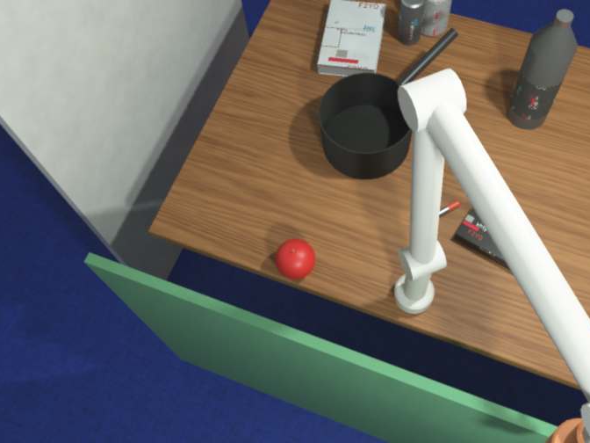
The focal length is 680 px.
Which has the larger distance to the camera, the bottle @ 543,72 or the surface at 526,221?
bottle @ 543,72

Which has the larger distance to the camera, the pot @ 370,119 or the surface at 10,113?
pot @ 370,119

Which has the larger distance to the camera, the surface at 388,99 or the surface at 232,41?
surface at 232,41

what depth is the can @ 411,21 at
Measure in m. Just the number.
1.53

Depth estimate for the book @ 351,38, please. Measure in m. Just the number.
1.58

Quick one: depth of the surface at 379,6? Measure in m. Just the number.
1.62

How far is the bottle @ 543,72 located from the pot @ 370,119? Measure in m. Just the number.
0.38

